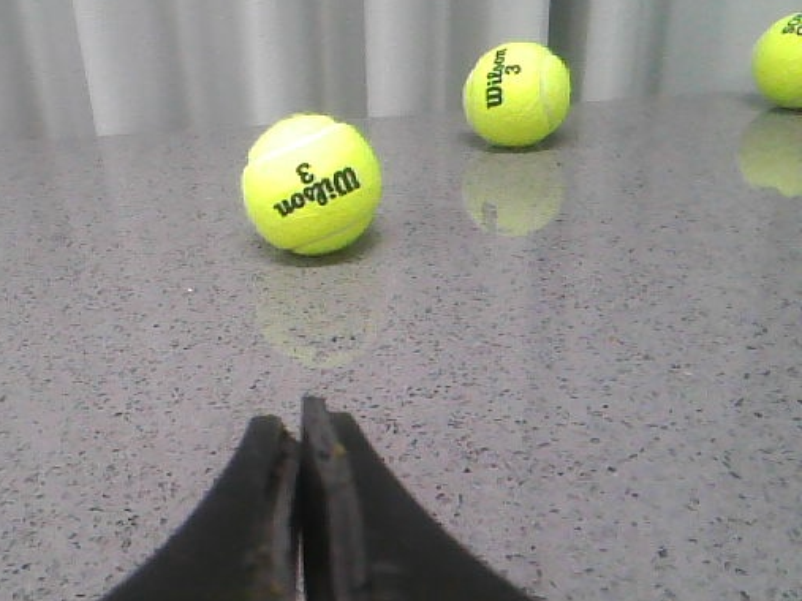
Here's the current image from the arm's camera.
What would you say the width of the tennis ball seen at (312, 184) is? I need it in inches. 2.6 in
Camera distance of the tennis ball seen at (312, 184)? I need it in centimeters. 34.5 cm
